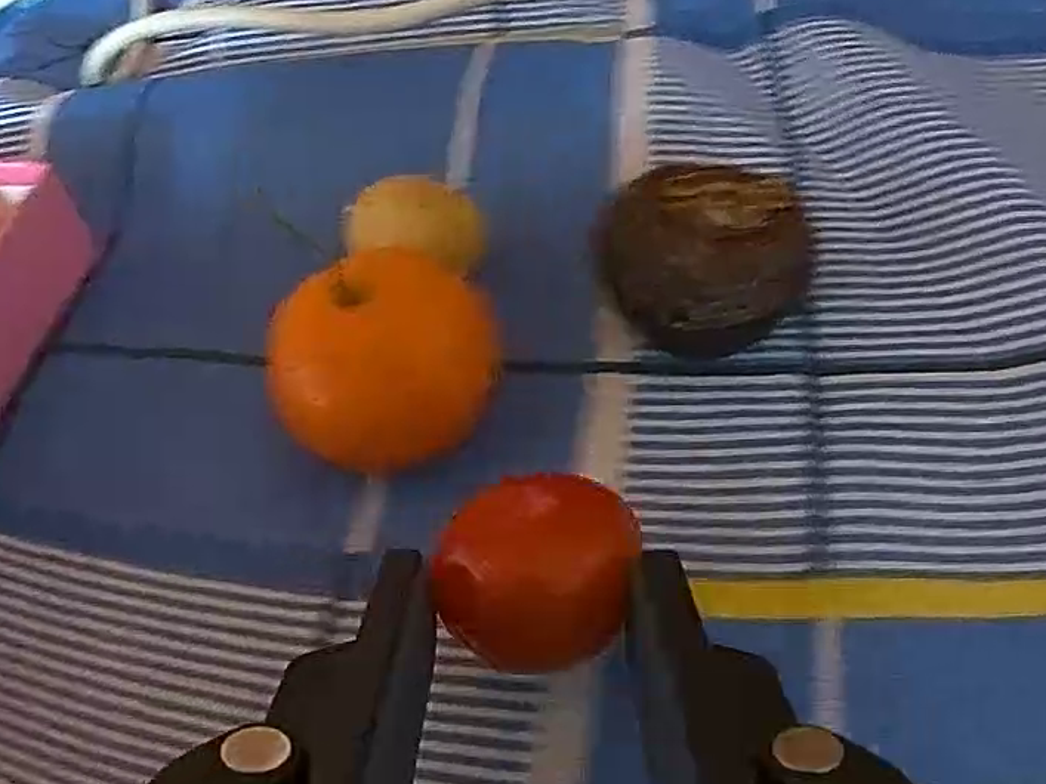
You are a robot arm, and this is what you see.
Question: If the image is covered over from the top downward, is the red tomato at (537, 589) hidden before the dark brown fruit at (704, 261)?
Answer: no

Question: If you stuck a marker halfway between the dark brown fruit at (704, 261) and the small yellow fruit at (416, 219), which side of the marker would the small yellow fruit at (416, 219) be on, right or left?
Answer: left

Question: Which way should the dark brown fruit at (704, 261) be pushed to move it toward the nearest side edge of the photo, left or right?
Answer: right

